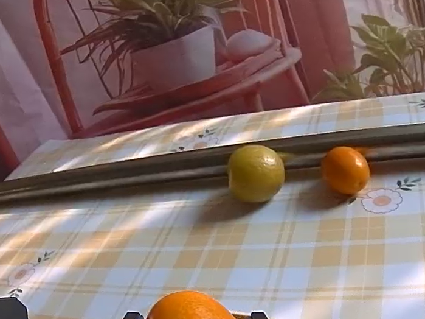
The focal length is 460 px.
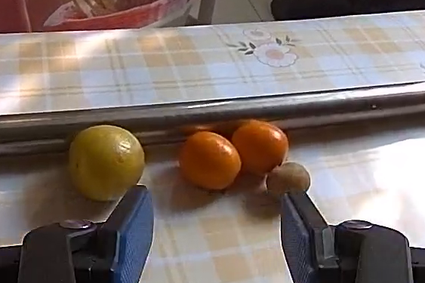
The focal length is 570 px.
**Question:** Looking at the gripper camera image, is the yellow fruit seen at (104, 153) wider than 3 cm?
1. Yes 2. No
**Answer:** 1.

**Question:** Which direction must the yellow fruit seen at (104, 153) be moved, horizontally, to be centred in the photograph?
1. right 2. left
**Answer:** 1.

